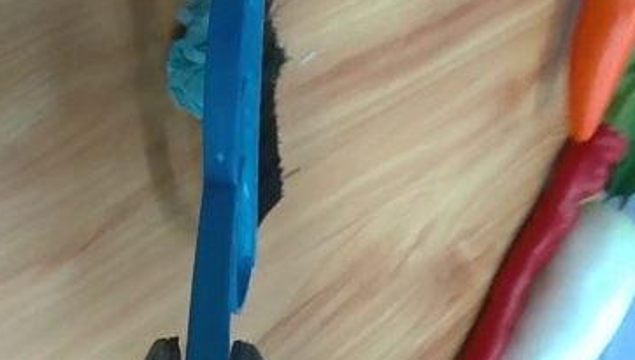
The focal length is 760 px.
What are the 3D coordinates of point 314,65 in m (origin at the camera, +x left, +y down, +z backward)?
(0.002, -0.037, -0.257)

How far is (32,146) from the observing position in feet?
0.61

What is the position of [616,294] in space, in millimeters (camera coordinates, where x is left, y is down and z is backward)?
(-159, 63, -428)

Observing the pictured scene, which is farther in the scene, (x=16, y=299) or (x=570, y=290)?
(x=570, y=290)

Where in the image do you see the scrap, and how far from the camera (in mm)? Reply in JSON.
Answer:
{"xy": [185, 51], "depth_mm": 207}

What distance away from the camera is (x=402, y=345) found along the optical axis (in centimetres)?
38.3

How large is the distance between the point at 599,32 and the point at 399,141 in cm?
11.6

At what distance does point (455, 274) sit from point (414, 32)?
0.492ft

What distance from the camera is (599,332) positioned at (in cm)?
42.9

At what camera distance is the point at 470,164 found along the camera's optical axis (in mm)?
362

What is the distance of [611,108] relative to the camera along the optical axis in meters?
0.43

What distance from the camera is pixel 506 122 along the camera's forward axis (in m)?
0.37

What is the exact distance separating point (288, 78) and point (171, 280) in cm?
7.5

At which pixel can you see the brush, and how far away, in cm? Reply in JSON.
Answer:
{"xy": [234, 136], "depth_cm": 15.7}

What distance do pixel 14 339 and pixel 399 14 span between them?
0.562 feet

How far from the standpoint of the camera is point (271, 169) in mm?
232

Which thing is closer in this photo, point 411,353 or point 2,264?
point 2,264

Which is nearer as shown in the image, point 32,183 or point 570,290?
point 32,183

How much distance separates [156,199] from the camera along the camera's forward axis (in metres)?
0.22
